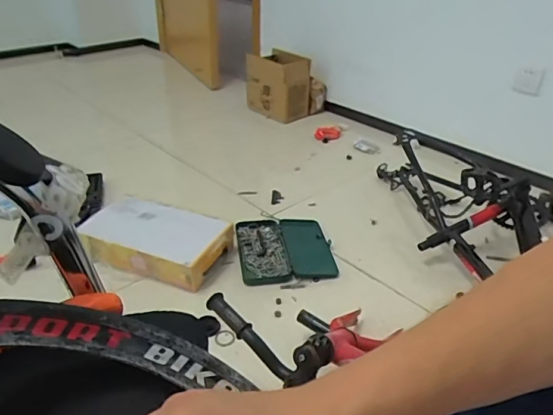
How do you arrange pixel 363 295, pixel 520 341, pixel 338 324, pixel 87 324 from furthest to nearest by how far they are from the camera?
pixel 363 295 → pixel 338 324 → pixel 87 324 → pixel 520 341

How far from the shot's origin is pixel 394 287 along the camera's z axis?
1138 millimetres

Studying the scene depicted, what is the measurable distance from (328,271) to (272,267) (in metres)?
0.14

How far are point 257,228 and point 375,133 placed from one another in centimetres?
81.4

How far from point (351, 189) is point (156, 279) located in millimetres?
747

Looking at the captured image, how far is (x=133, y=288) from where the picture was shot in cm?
110.8

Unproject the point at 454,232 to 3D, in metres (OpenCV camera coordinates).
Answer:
(0.450, 0.064, 1.177)

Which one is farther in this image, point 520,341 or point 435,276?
point 435,276

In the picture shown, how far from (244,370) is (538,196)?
1.04 m

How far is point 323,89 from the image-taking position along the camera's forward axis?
2.08 metres

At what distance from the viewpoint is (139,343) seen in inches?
13.71

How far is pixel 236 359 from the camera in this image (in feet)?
3.14

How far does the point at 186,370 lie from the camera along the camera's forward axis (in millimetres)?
355

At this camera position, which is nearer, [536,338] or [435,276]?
[536,338]

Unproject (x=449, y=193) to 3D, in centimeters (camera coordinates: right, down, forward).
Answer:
(55.0, -4.5, 148.3)

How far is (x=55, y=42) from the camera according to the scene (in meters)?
2.46

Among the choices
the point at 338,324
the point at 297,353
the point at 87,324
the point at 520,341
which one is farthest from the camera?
the point at 338,324

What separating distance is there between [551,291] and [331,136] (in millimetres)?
1660

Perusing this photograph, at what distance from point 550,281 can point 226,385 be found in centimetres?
23.4

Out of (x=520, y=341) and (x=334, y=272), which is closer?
(x=520, y=341)

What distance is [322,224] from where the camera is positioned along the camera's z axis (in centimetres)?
137.6

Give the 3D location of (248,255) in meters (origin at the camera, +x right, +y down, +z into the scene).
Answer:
(-0.074, 0.126, 1.218)

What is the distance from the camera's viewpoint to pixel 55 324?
325 mm
